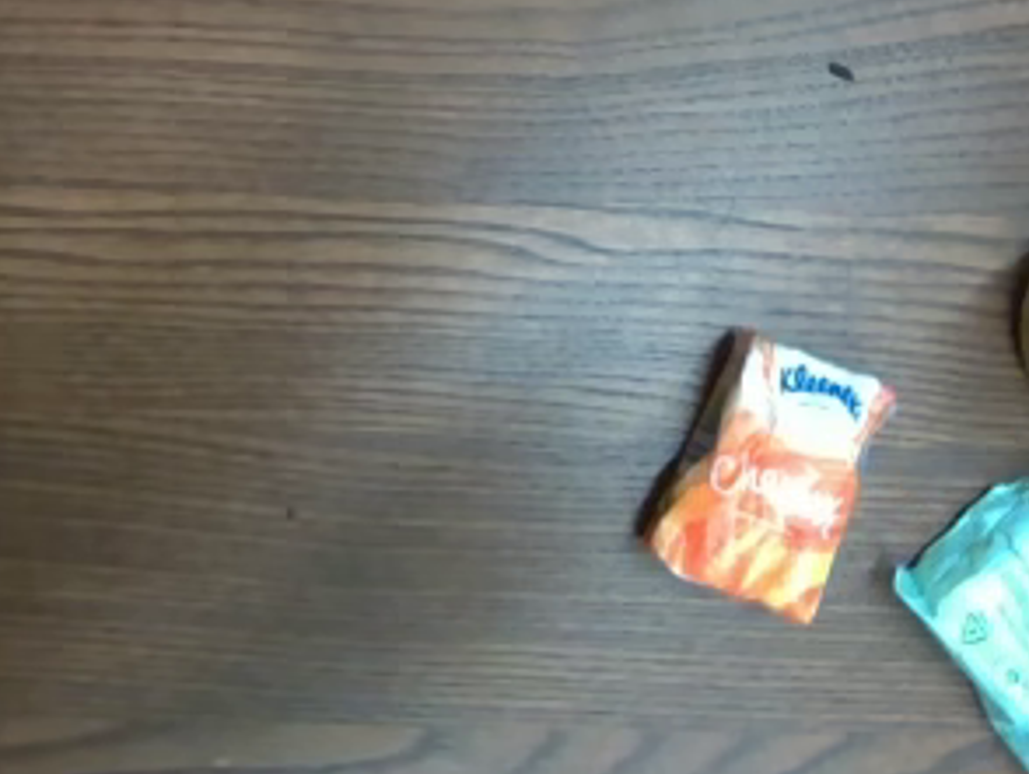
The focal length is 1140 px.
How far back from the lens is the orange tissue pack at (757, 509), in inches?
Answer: roughly 12.9 inches
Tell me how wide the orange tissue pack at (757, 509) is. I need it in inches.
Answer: roughly 2.0 inches
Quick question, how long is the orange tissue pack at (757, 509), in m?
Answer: roughly 0.072 metres
